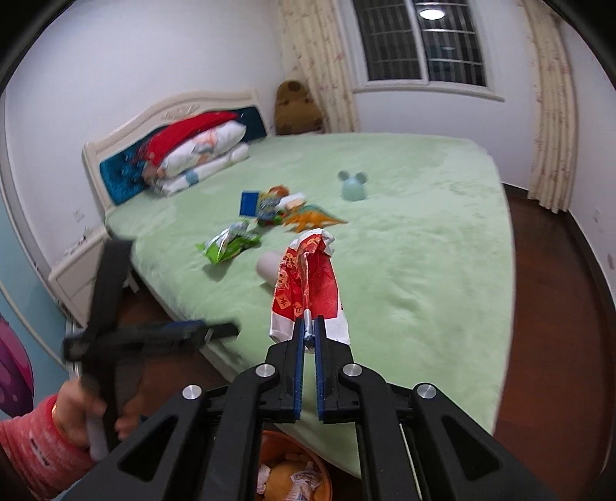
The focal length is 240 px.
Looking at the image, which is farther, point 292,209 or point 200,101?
point 200,101

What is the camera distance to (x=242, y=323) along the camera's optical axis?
29.3 cm

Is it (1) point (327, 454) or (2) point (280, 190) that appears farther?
(2) point (280, 190)

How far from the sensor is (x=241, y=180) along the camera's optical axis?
0.977 meters

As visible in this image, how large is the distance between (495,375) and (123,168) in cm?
203.7

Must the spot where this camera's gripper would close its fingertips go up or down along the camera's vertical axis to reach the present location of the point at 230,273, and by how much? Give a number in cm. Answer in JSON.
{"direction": "up", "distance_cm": 2.8}

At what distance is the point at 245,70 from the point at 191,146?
1454 millimetres

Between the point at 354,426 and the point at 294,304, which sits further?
the point at 354,426

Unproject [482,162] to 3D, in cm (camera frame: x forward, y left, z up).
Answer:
(71.7, -71.9, 44.2)

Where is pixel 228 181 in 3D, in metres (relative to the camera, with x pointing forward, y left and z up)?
(1.033, 0.392, 0.414)

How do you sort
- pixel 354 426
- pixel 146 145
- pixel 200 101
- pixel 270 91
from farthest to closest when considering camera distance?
pixel 270 91 → pixel 200 101 → pixel 146 145 → pixel 354 426

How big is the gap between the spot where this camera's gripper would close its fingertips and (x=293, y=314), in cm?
1.5

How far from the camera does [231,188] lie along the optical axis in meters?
0.889

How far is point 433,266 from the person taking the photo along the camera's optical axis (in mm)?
312

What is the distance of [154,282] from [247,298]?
13.29 inches

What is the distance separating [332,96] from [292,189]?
2.040 m

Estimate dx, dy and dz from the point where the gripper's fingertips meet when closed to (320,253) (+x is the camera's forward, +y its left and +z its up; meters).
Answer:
(0.012, -0.005, 0.045)

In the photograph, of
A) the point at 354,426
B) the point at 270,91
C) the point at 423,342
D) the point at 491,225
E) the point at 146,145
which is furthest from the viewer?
the point at 270,91

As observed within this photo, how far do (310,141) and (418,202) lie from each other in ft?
4.467

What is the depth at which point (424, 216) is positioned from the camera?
0.428 metres

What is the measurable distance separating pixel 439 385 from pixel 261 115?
2.565 meters

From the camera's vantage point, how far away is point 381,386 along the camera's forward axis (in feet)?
0.232

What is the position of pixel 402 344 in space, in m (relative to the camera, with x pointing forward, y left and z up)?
(0.230, -0.098, -0.081)

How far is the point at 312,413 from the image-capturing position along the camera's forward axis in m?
0.217

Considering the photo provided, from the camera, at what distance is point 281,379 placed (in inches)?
3.16

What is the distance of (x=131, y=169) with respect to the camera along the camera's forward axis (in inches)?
48.99

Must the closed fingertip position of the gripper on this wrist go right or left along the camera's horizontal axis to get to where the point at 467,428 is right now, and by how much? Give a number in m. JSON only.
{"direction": "right", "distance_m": 0.046}
